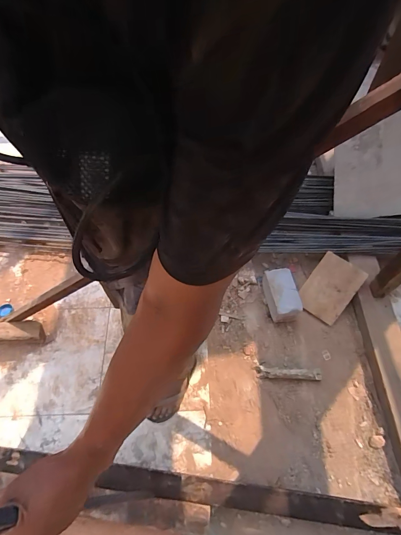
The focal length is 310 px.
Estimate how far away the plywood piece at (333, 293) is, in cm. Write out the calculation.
Edges: (348, 262), (311, 314)
Actual span ≈ 25.9 cm
Apparent span = √((348 - 311)² + (314 - 262)²) = 64 px
Depth = focal length · actual span / apparent span = 310 · 25.9 / 64 = 125.5 cm
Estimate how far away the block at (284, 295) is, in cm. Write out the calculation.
Edges: (272, 269), (289, 320)
Actual span ≈ 21.5 cm
Apparent span = √((289 - 272)² + (320 - 269)²) = 54 px
Depth = focal length · actual span / apparent span = 310 · 21.5 / 54 = 123.4 cm
